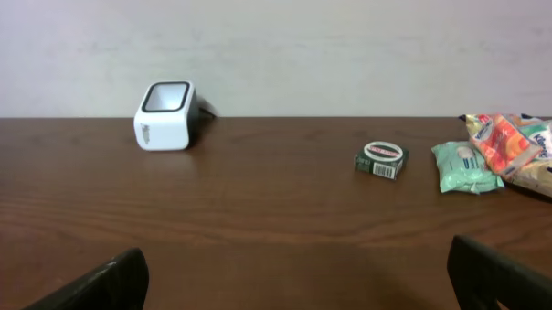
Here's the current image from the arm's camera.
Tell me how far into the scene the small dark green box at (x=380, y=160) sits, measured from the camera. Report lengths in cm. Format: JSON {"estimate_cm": 42.5}
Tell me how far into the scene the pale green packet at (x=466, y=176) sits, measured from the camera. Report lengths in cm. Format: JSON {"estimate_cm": 37.7}
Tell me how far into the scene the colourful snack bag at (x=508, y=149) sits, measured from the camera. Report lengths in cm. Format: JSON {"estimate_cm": 35.8}
